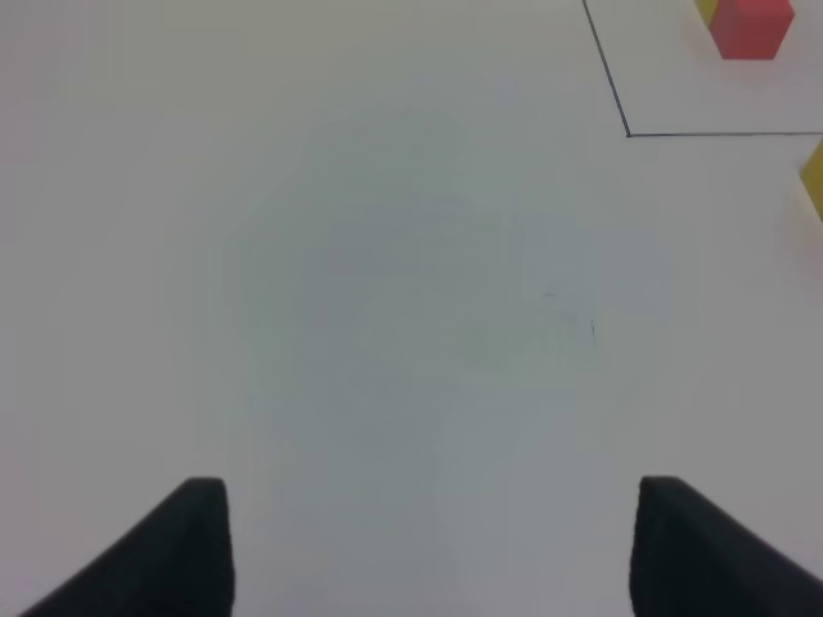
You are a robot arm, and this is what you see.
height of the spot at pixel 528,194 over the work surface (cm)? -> roughly 0.0 centimeters
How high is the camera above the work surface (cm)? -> roughly 34.4 centimeters
